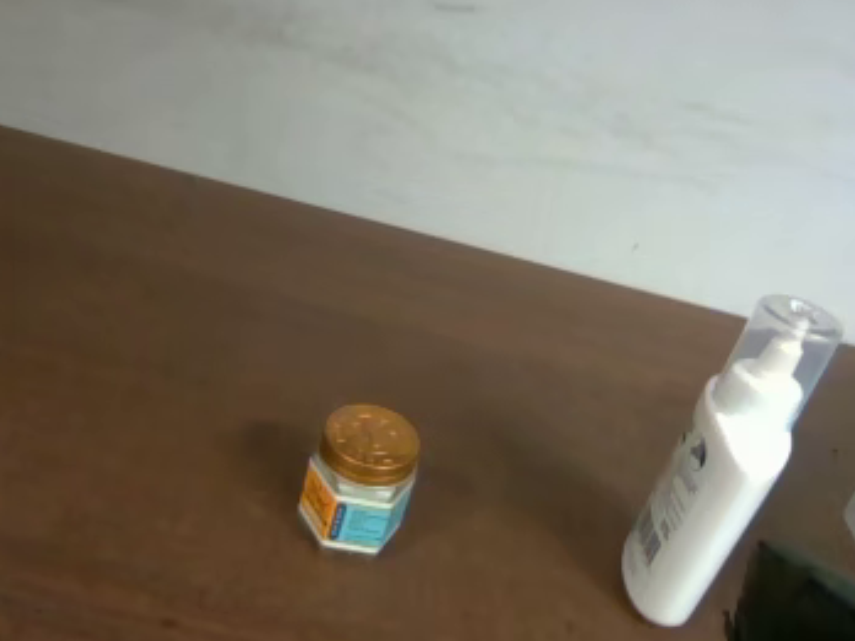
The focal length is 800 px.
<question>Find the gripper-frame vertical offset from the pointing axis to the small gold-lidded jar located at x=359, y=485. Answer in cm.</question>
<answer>down 12.2 centimetres</answer>
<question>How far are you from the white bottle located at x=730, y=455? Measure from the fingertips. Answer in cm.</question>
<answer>22.8 centimetres</answer>
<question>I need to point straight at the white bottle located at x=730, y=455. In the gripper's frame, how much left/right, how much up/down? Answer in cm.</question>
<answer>right 13.1 centimetres, down 9.9 centimetres</answer>
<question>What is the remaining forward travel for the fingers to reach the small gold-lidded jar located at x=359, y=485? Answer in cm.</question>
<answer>17.2 centimetres</answer>
